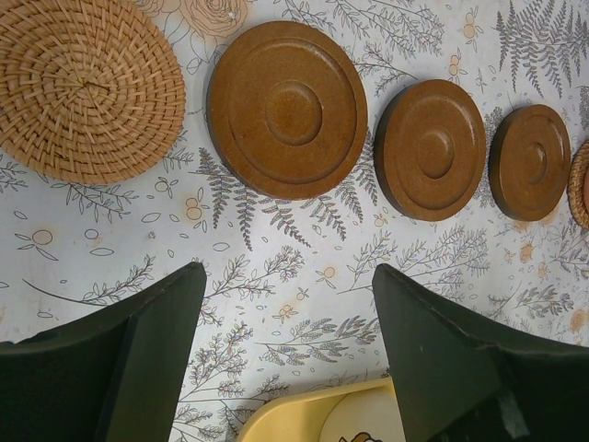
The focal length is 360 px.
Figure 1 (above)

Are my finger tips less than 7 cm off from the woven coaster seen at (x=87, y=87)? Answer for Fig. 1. no
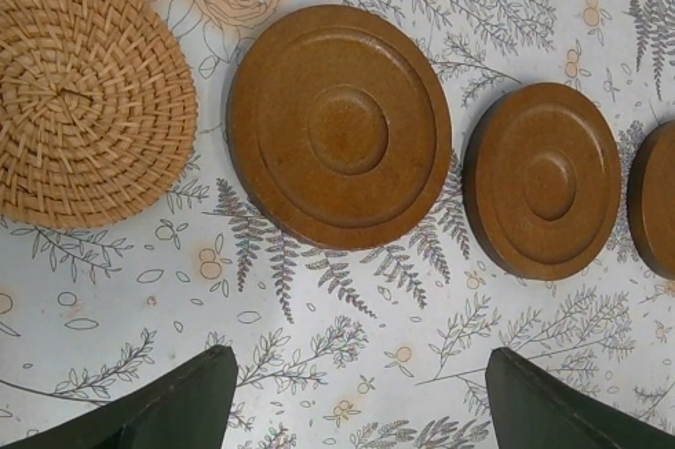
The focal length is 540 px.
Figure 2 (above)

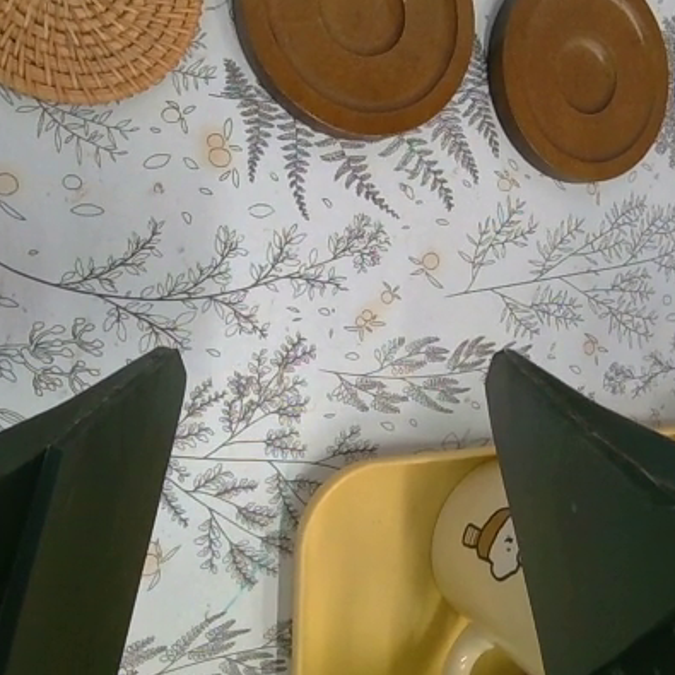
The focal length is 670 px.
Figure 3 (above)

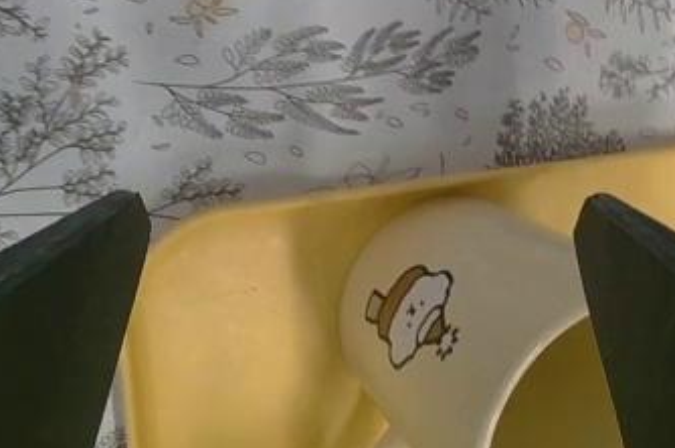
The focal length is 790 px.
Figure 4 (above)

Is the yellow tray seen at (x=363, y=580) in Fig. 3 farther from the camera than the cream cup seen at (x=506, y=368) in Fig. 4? yes
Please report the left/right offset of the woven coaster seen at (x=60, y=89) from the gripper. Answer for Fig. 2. 11.1 cm left
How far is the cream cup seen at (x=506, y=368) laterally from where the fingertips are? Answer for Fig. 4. 3.2 cm right
